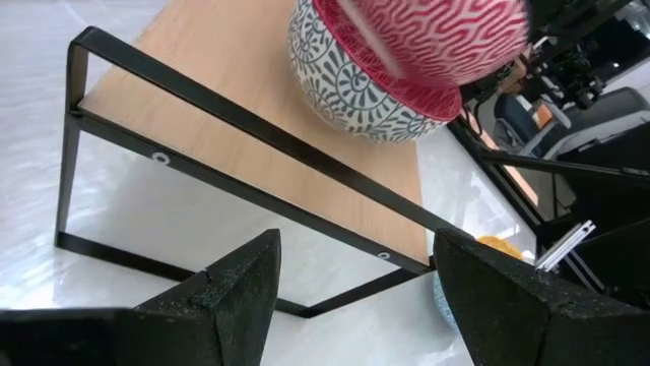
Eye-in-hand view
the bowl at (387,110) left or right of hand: right
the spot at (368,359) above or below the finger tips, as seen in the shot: below
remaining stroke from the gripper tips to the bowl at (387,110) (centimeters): 7
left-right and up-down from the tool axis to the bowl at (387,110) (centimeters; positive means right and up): 2, 4
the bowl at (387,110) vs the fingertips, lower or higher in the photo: higher
